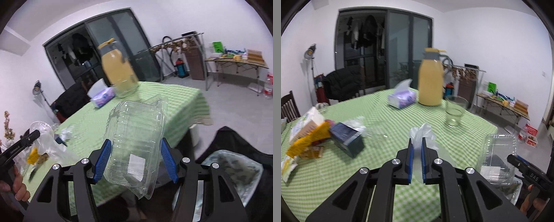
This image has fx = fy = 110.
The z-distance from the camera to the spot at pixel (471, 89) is 1.92 m.
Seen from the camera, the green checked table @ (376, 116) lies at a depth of 0.45 m.
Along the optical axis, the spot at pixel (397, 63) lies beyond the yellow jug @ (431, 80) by 1.57 m.
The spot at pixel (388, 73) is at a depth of 2.06 m.
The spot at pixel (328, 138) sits 0.30 m from the camera.
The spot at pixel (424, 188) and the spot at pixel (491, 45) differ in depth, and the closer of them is the spot at pixel (424, 188).
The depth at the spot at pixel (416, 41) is 2.06 m.
